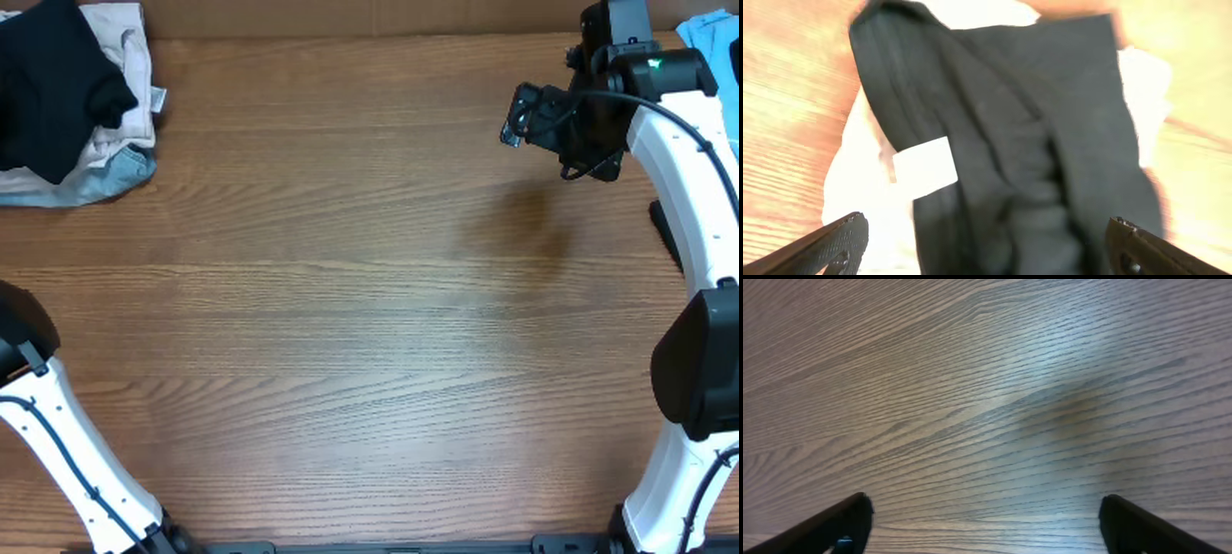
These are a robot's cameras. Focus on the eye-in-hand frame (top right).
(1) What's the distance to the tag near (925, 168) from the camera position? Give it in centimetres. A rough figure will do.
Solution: about 14 centimetres
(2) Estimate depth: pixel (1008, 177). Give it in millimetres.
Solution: about 151 millimetres
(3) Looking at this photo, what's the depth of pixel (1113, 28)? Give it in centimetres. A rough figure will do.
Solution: about 21 centimetres
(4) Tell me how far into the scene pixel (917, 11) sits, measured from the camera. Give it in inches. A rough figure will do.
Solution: about 6 inches
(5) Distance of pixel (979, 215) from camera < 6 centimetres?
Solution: no
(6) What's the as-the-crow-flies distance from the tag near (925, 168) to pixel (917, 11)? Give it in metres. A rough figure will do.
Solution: about 0.09 metres
